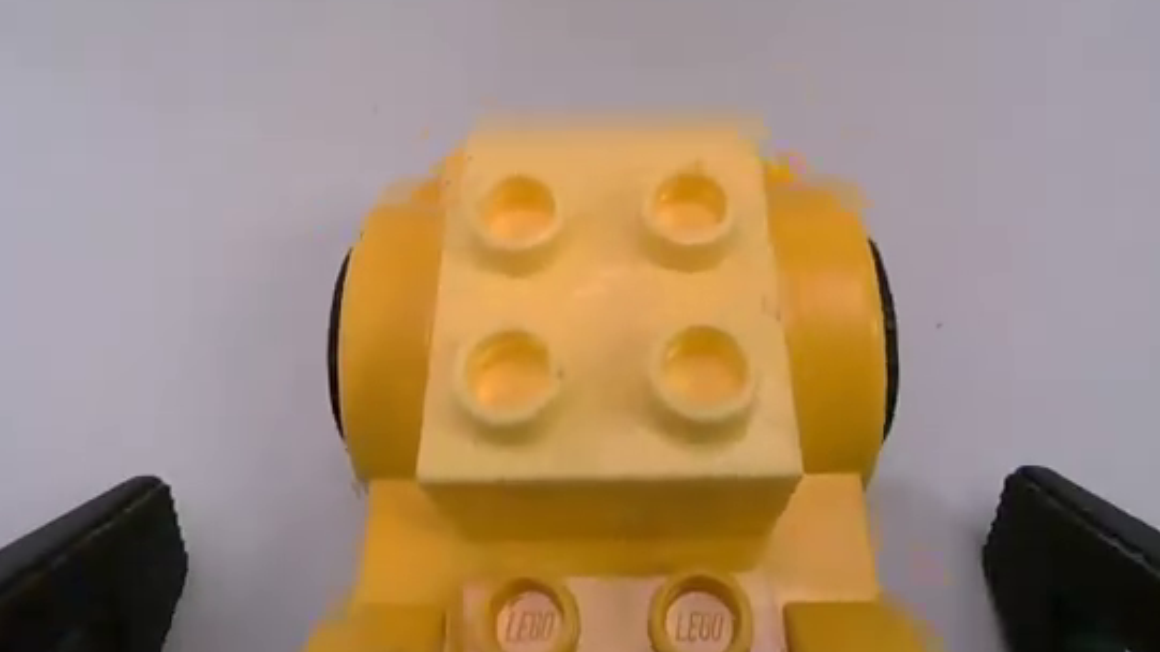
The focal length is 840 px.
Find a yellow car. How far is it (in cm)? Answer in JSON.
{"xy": [612, 528], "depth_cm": 7.7}
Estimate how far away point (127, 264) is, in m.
0.126
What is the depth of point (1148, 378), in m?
0.111
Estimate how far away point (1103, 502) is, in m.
0.080
